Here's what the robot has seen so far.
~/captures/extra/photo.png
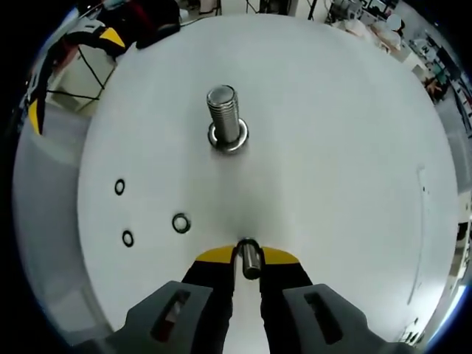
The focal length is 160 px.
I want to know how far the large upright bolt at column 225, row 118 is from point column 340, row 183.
12.8cm
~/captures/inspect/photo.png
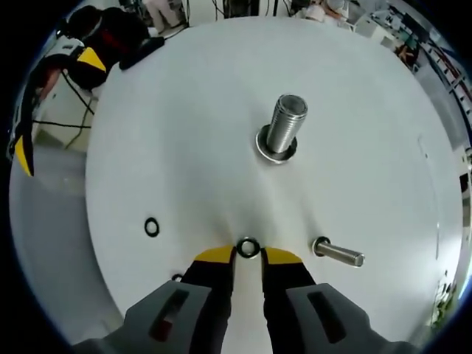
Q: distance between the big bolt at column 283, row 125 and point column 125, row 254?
18.9cm
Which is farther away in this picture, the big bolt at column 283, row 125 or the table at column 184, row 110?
the table
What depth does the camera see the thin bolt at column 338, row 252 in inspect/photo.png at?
8.2cm
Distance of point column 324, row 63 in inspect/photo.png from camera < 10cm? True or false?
false
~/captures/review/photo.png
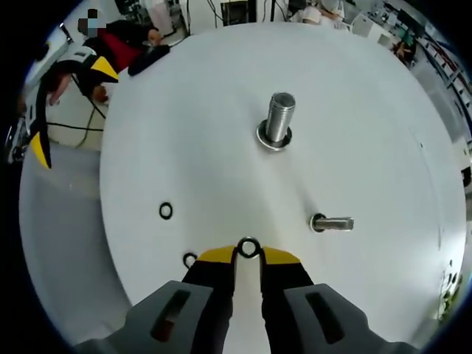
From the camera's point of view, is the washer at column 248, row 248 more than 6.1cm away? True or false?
true
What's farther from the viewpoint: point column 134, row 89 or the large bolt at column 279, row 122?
point column 134, row 89
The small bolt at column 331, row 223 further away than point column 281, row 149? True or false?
false
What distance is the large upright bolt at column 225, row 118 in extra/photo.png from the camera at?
9.6cm
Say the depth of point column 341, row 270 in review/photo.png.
12.1cm
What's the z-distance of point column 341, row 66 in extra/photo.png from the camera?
17.8cm
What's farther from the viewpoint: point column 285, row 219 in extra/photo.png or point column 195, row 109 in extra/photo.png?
point column 195, row 109 in extra/photo.png
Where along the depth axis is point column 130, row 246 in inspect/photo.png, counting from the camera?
12.1cm
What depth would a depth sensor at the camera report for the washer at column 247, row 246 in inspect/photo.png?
12.1cm
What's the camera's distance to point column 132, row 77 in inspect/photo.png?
18.0cm
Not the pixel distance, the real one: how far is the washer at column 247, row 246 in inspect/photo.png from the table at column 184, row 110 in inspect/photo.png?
15.2cm
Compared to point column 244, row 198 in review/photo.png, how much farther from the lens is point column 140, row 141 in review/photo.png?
2.6cm
